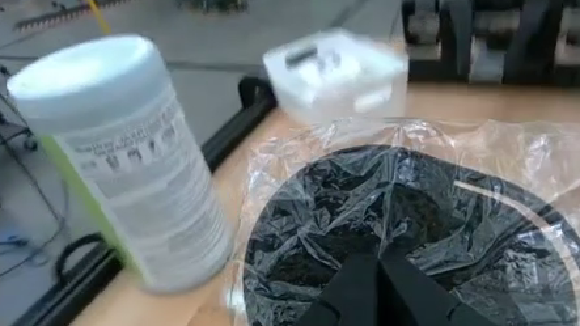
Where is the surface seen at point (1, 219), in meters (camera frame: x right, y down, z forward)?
(-1.383, 0.277, 2.178)

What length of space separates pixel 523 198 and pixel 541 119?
18.98 inches

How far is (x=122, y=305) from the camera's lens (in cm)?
41.4

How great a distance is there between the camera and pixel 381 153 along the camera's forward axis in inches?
4.76

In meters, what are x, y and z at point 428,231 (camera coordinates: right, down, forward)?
(0.038, 0.018, 0.111)

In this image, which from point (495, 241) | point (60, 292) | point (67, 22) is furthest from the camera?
point (67, 22)

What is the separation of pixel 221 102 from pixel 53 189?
1.040 m

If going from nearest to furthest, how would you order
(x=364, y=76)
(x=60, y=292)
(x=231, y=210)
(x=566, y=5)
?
(x=566, y=5) < (x=60, y=292) < (x=231, y=210) < (x=364, y=76)

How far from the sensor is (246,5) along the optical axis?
4.342 metres

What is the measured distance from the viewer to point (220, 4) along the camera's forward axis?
4.397 metres

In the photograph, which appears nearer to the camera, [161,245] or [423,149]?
[423,149]

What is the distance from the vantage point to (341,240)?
0.111 meters

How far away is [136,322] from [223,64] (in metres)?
3.005

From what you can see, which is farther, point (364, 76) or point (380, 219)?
point (364, 76)

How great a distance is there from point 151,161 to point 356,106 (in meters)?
0.272

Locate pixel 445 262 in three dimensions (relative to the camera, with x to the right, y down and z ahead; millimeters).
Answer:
(41, 26, 108)

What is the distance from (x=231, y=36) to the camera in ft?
12.249

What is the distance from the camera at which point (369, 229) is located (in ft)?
0.366

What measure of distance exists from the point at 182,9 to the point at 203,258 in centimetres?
465.2

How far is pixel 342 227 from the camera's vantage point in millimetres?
112

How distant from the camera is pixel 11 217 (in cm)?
217.3

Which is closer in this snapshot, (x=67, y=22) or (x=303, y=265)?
(x=303, y=265)
